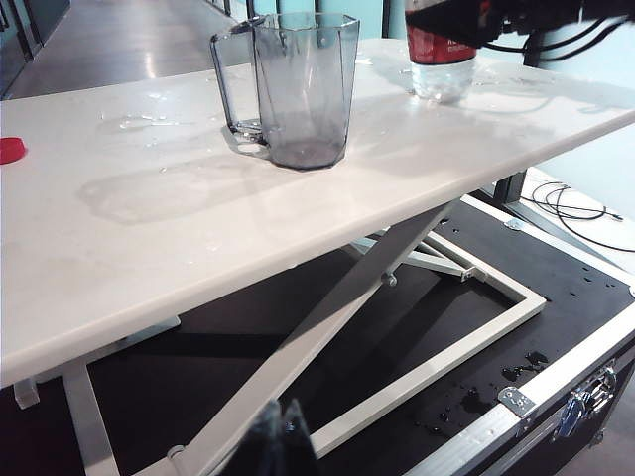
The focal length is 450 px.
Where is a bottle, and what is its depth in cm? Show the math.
Location: (442, 61)
Opposite edges: (410, 53), (470, 46)
Size in pixels = sqrt((470 - 410)^2 + (53 - 46)^2) = 60 px
Actual size: about 6.3 cm
Distance from the camera = focal length * actual size / size in pixels = 450 * 6.3 / 60 = 47.2 cm
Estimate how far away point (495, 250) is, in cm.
81.0
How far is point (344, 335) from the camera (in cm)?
63.6
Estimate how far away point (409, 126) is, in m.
0.441
